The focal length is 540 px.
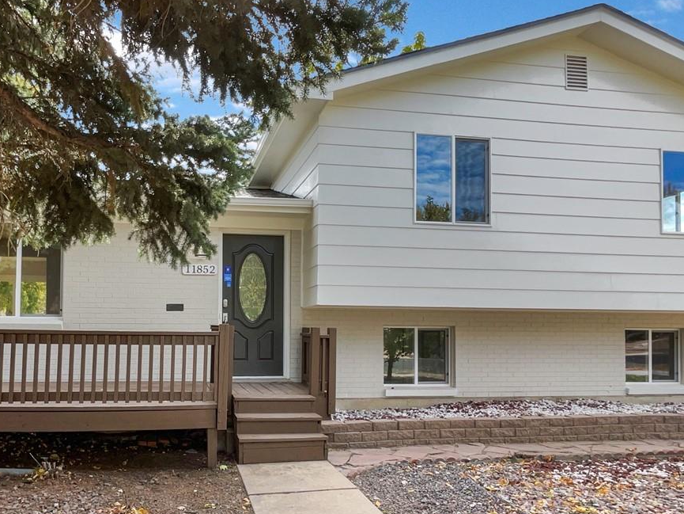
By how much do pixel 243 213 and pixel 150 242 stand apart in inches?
127

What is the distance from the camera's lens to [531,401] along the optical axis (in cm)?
844

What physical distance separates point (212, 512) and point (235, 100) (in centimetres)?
308

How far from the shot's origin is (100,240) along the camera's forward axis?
491 cm

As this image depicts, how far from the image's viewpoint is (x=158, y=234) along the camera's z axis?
182 inches

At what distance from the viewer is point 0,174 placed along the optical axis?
4.19 meters

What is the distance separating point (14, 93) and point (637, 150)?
832cm

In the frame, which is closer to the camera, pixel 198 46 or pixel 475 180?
pixel 198 46

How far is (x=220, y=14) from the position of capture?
10.8 ft

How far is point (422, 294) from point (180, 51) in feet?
16.3

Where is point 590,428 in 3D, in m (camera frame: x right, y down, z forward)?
(2.92, 2.14, 7.04)

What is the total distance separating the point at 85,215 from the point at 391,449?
13.6 feet

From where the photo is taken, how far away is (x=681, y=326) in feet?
31.3

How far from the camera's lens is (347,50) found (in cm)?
367

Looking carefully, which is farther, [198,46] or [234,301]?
[234,301]

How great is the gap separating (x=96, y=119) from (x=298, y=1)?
1.76 meters

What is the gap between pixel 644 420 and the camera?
7297 mm

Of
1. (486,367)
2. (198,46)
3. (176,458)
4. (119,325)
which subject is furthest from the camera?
(486,367)

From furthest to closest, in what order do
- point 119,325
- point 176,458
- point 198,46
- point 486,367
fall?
point 486,367 > point 119,325 > point 176,458 > point 198,46

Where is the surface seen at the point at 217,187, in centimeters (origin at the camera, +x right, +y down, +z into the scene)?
(-110, -59, 460)

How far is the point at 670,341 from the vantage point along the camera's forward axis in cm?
965

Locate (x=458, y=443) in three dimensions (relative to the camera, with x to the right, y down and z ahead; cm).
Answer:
(129, 221, 646)

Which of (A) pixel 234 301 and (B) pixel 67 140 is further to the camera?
(A) pixel 234 301
